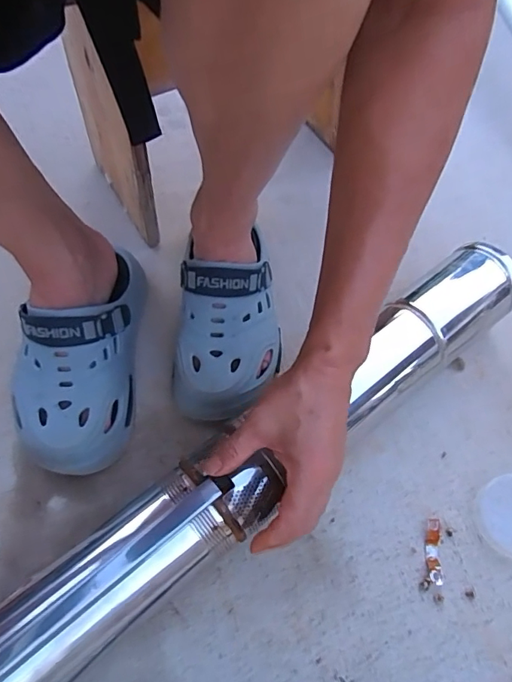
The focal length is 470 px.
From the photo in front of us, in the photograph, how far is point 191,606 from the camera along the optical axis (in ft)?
1.298

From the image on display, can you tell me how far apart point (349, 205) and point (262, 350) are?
0.653 feet

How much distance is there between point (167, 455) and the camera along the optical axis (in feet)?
1.568

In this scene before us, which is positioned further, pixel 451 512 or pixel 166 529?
pixel 451 512

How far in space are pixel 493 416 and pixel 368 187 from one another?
326 mm

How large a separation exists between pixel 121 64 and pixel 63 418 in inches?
11.75

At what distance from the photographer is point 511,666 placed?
1.214ft

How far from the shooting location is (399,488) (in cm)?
45.5

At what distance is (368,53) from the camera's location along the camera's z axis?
305 millimetres

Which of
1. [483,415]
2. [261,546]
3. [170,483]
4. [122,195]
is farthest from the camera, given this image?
[122,195]

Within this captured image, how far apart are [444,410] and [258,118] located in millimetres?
352

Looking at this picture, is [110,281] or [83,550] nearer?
[83,550]

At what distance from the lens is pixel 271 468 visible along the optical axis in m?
0.376

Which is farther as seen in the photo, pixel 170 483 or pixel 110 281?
pixel 110 281

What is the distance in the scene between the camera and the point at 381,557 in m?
0.420

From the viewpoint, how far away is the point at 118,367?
0.473 meters

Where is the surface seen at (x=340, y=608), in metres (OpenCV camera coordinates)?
(0.077, 0.246, 0.395)

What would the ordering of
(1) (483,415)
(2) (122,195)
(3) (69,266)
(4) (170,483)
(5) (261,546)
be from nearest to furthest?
(5) (261,546), (4) (170,483), (3) (69,266), (1) (483,415), (2) (122,195)

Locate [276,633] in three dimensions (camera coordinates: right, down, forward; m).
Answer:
(0.018, 0.263, 0.384)

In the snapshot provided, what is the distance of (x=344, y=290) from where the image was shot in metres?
0.321

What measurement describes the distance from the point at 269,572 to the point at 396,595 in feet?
0.396

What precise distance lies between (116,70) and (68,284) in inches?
6.93

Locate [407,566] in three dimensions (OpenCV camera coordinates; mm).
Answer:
(145, 218, 415)
